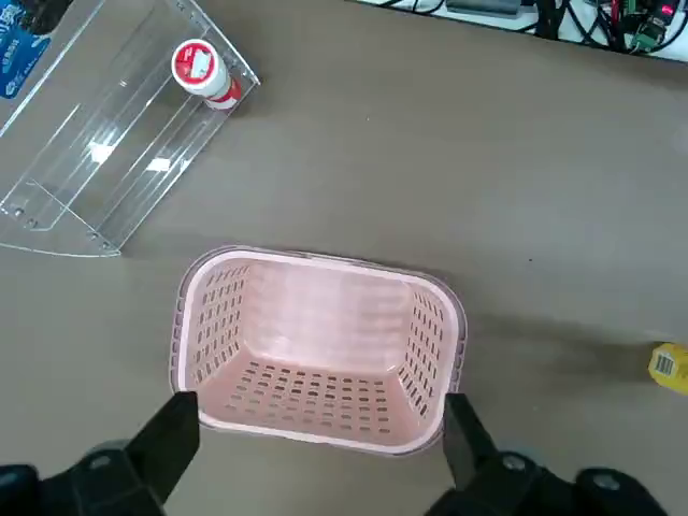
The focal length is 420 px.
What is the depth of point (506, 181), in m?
0.58
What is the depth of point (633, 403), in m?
0.62
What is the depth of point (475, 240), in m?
0.59
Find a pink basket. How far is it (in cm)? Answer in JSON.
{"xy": [302, 346], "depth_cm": 60.4}
